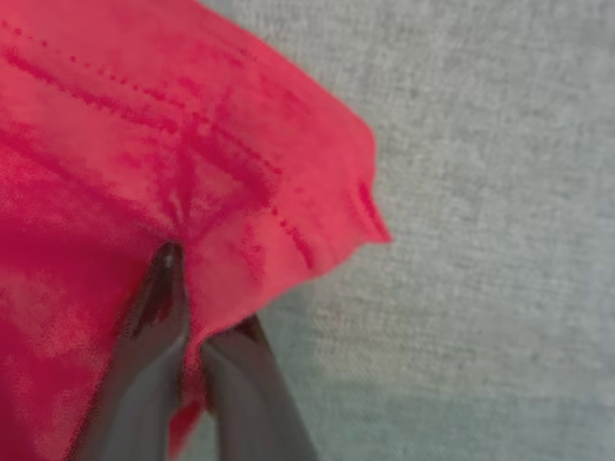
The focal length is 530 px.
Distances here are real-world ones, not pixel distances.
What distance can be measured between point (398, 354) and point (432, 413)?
0.55 inches

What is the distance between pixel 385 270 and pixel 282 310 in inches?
0.72

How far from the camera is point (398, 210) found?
0.302 ft

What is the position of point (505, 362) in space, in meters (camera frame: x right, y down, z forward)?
(0.034, 0.023, 0.104)

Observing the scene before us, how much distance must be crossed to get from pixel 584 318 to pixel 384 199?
0.139 feet

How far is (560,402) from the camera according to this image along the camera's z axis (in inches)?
4.30

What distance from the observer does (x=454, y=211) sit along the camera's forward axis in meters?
0.094

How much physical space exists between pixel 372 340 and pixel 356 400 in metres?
0.012

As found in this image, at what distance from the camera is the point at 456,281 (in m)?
0.097

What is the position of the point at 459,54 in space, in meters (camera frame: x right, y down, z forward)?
(0.023, -0.027, 0.087)

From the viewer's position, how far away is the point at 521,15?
88 mm

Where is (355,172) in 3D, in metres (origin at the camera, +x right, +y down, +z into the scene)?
(0.007, -0.009, 0.089)

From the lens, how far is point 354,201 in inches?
3.52

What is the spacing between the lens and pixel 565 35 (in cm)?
9.1

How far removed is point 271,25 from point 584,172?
0.057 m

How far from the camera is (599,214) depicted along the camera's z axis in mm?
101

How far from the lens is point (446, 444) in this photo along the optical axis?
0.346 feet
